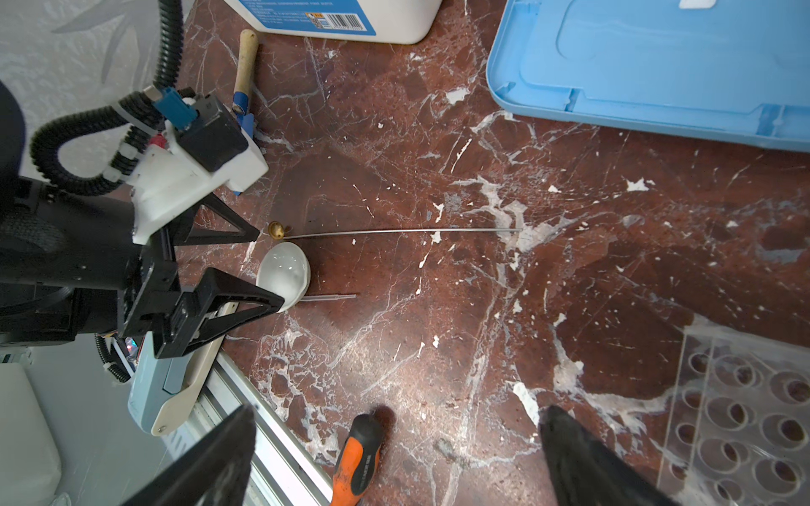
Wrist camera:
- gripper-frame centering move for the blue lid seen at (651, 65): right by 18.0 cm and up by 10.8 cm
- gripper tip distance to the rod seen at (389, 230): 18.5 cm
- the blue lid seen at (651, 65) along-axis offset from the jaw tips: 16.7 cm
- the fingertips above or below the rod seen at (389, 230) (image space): below
